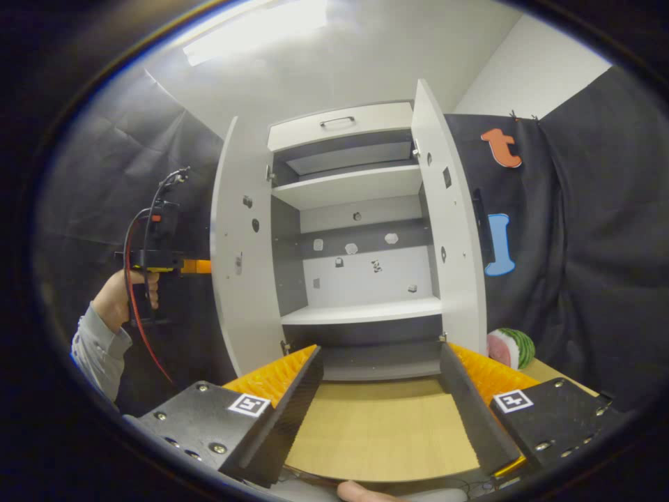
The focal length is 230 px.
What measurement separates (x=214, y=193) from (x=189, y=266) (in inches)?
13.15

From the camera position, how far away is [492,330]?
678 millimetres

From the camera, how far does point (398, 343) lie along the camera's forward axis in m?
0.769

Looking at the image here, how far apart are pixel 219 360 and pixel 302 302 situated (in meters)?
0.584

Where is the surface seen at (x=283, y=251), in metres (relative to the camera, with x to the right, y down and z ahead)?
(-0.164, 0.001, 0.697)

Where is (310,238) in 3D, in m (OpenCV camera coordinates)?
(-0.092, -0.052, 0.838)

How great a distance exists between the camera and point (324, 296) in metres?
0.812

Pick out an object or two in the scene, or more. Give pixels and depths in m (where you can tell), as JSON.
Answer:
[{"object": "wooden floor", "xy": [378, 431]}, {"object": "handle", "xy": [339, 121], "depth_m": 0.579}, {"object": "shoe cabinet", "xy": [351, 188], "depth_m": 0.657}, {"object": "watermelon-like toy", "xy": [510, 347], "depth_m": 0.512}]

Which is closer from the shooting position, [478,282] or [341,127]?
[478,282]

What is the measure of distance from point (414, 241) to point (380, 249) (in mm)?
125

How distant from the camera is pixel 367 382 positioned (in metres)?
0.685

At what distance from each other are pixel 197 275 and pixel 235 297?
24.56 inches

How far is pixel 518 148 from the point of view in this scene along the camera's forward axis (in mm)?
635

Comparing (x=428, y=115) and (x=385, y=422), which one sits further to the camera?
(x=385, y=422)

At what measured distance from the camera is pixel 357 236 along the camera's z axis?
2.620ft

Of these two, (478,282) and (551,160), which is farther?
(551,160)

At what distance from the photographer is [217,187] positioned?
0.426 metres

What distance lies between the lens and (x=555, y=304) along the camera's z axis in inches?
22.84
